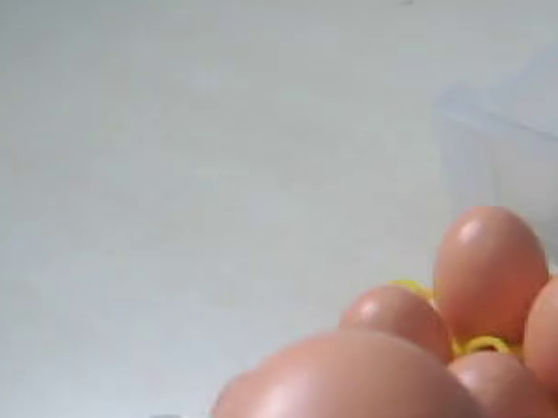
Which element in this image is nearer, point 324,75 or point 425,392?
point 425,392

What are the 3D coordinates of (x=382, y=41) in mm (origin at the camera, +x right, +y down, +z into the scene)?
(65, -105, 574)

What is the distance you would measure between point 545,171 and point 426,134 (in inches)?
5.77

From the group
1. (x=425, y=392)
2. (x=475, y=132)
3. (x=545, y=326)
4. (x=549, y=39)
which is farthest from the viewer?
(x=549, y=39)

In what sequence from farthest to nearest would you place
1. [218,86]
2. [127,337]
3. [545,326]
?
[218,86] > [127,337] > [545,326]

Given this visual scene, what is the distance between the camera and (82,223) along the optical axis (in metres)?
0.525

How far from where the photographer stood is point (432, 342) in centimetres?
29.7

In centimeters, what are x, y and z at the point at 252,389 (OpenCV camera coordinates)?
(-0.3, 2.1, 10.4)

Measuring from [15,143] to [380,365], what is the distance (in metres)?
0.551

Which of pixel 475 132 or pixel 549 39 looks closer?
pixel 475 132

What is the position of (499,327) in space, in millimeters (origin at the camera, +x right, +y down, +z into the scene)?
(77, 41, 312)

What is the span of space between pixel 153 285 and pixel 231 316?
5.5cm

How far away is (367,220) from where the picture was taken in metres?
0.450

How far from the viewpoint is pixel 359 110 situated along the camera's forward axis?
52.4cm

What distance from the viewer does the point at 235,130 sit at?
0.550 meters

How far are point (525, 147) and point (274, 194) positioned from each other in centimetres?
17.4

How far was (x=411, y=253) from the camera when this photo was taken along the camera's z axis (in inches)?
16.59

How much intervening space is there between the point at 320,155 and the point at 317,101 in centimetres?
5.5

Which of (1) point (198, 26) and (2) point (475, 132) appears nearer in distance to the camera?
(2) point (475, 132)

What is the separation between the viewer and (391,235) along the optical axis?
1.430 ft

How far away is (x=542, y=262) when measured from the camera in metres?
0.313

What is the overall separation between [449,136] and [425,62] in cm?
16.6

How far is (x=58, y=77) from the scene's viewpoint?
67.4 cm
